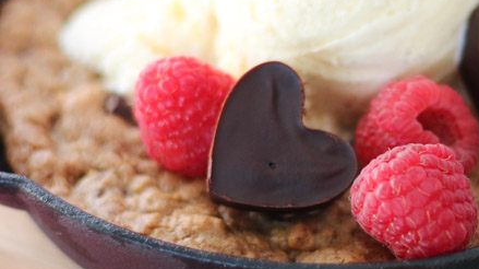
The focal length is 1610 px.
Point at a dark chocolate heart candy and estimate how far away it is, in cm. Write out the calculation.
Pixel: (274, 147)
Opposite edges: (232, 88), (315, 206)
Apparent span = √((315 - 232)² + (206 - 88)²) = 144 px
Real span ≈ 2.6 cm
Depth = focal length × real span / apparent span = 1610 × 2.6 / 144 = 29.1 cm
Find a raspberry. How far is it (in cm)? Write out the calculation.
Pixel: (416, 201)
Opposite edges: (355, 178), (476, 225)
Apparent span = √((476 - 355)² + (225 - 178)²) = 130 px
Real span ≈ 2.2 cm
Depth = focal length × real span / apparent span = 1610 × 2.2 / 130 = 27.2 cm
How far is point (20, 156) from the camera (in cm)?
31.2
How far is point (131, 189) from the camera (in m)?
0.303
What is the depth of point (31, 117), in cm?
31.7
